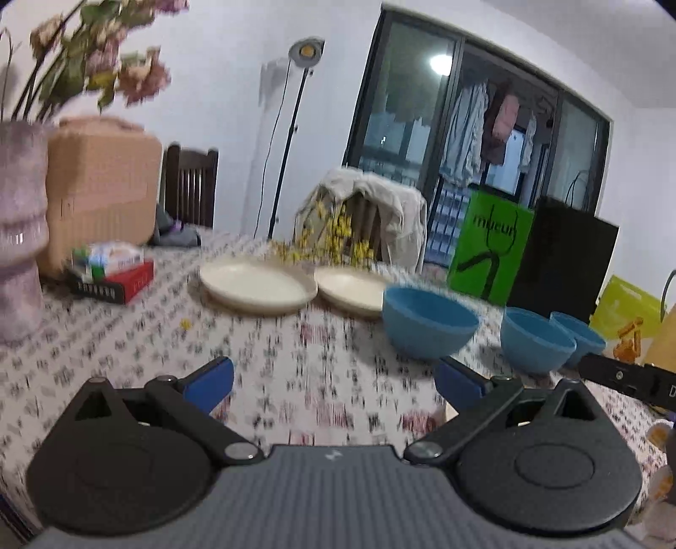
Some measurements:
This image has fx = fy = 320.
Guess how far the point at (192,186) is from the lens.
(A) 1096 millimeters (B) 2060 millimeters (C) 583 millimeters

A

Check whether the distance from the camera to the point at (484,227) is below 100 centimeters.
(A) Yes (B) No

A

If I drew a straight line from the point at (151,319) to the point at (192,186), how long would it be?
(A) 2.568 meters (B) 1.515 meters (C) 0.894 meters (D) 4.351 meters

C

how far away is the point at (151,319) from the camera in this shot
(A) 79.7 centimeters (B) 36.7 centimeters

B

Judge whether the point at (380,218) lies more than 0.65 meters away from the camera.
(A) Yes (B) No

A

